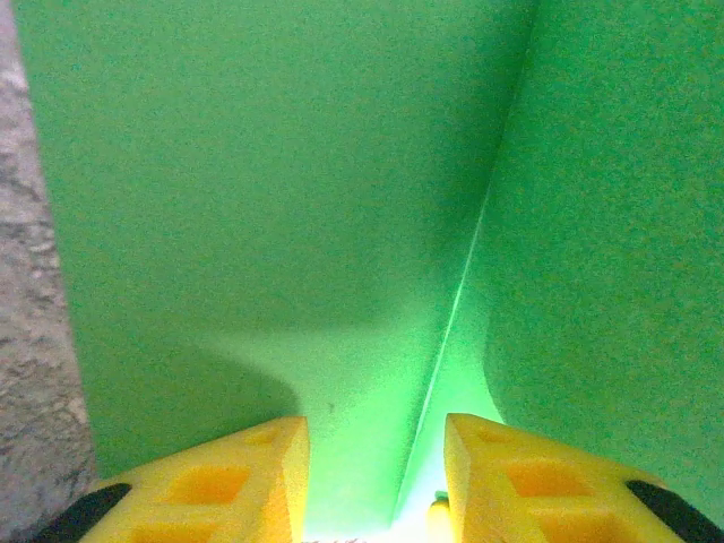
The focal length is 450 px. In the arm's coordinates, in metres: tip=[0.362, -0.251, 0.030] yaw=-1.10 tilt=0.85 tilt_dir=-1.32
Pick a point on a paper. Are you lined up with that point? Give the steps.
Paper: at (283, 204)
Spot straight below the gripper: (343, 415)
Gap right in the image ~ -0.007 m
Gap up in the image ~ 0.053 m
Image right, in the arm's axes = (cos(yaw), sin(yaw)) = (cos(-1.10), sin(-1.10)) = (0.454, -0.891)
Image up, in the arm's axes = (-sin(yaw), cos(yaw)) = (0.891, 0.454)
Move = gap right * image right + gap up * image up = -0.007 * (0.454, -0.891) + 0.053 * (0.891, 0.454) = (0.044, 0.030) m
Goal = tip + move = (0.362, -0.251) + (0.044, 0.030) = (0.406, -0.221) m
Distance to move = sqrt(0.044**2 + 0.030**2) = 0.053 m
Lined up (within 0.02 m)? 0.053 >= 0.02, so no
